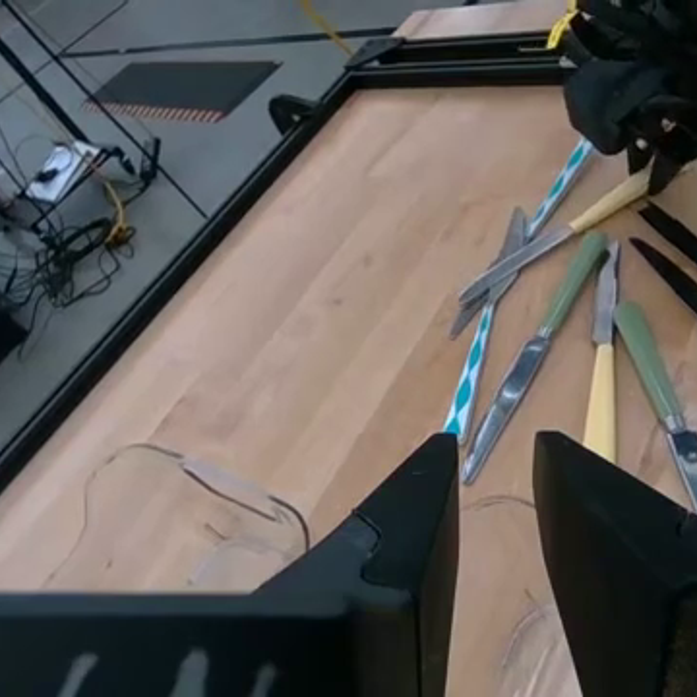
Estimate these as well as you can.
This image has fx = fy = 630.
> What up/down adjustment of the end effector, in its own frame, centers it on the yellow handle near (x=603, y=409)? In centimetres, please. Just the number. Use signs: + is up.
-10.8
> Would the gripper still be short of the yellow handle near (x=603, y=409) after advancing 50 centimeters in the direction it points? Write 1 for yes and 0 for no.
0
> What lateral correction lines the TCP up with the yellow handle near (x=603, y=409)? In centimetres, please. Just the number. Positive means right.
+9.4
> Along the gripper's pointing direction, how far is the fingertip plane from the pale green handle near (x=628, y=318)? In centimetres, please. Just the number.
31.1
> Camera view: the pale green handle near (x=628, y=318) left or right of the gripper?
right
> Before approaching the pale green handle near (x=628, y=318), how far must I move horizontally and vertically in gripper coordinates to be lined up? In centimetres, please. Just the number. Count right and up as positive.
+12.0, -6.5
